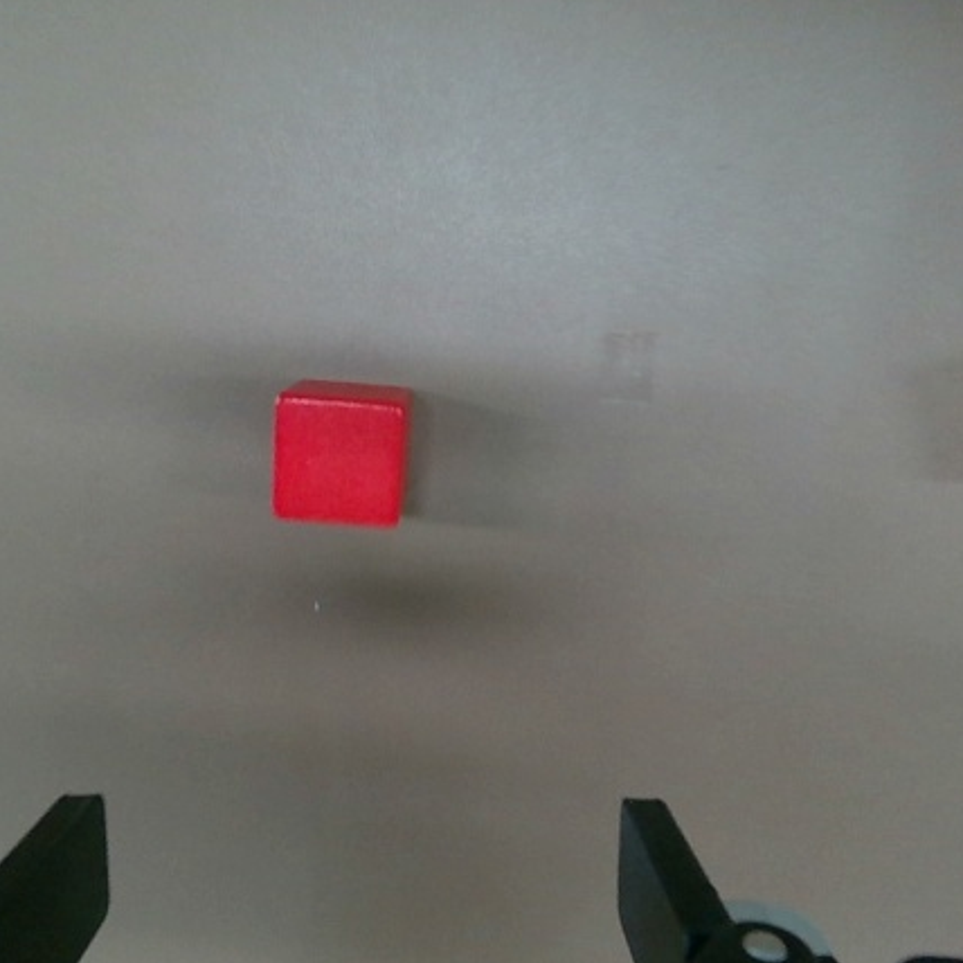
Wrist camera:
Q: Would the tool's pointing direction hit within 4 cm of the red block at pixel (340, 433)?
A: no
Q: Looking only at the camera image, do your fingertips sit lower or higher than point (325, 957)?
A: higher
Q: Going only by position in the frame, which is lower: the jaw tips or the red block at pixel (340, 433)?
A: the jaw tips
